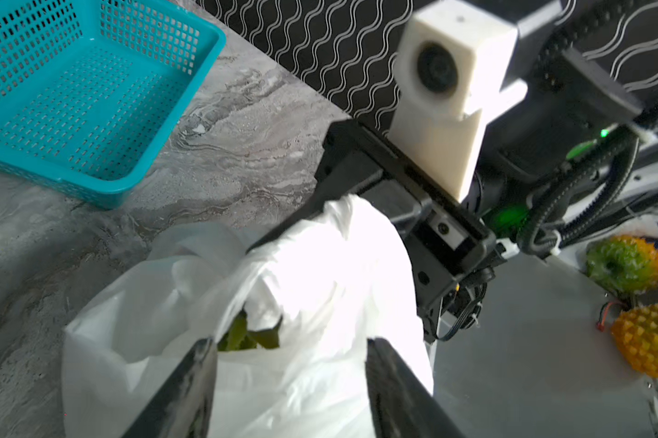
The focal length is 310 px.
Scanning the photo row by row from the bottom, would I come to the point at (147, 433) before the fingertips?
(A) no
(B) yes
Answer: B
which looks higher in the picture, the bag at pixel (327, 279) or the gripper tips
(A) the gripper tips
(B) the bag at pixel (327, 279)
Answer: B
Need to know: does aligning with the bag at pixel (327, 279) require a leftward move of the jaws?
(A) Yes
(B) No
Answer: B
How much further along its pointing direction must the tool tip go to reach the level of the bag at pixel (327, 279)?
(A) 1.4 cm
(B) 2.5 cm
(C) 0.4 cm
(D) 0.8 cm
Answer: B
